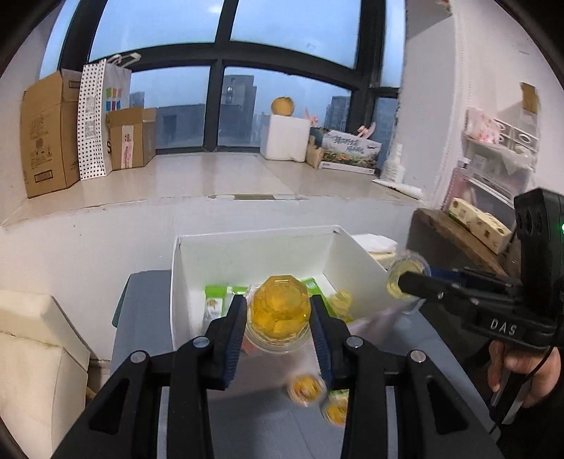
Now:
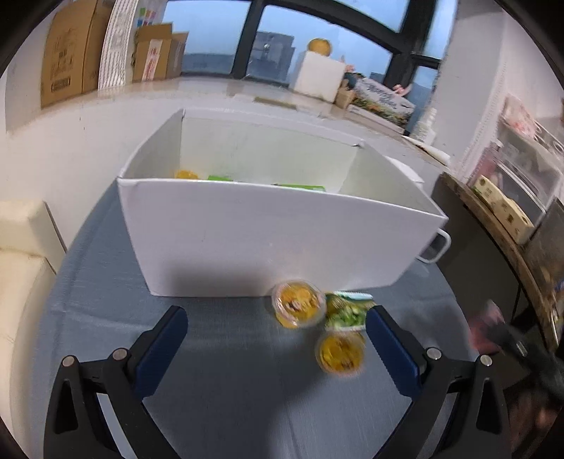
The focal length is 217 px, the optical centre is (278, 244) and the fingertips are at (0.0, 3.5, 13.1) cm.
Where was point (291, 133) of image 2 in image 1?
[275, 240]
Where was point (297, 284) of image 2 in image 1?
[303, 377]
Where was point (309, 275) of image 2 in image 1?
[310, 369]
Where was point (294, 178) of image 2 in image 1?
[284, 271]
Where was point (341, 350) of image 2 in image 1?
[339, 412]
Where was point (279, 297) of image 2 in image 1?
[292, 389]
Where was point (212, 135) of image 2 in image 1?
[208, 256]
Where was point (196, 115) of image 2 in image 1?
[191, 241]
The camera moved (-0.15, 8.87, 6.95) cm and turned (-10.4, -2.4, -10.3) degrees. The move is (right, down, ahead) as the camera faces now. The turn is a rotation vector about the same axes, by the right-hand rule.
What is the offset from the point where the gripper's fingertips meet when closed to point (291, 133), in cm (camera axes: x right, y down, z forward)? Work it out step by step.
In image 1: (275, 240)
Lens distortion: too large to triangulate
Estimated depth ≈ 28.5 cm
Right of the camera ≈ 1.9 cm
Down from the camera ≈ -16.0 cm
From the fingertips = (right, down, depth) - fingertips = (1.9, -16.0, 28.5) - (0.0, 3.5, 13.1) = (1.9, -19.5, 15.4) cm
Between the fingers? no
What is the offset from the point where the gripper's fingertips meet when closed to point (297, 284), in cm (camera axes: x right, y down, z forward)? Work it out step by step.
In image 1: (303, 377)
Lens distortion: too large to triangulate
Estimated depth ≈ 18.9 cm
Right of the camera = (x - centre x) · depth / focal length = (297 - 278) · 18.9 / 217 = 1.7 cm
Down from the camera = (y - centre y) · depth / focal length = (284 - 244) · 18.9 / 217 = 3.5 cm
From the fingertips = (right, down, depth) - fingertips = (1.7, 3.5, 18.9) - (0.0, 3.5, 13.1) = (1.7, 0.0, 5.8) cm
Between the fingers? no
